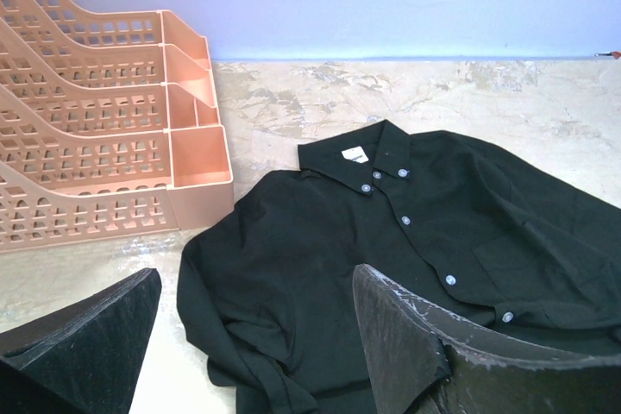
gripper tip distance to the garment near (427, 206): 401 millimeters
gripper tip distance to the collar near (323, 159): 386 millimeters
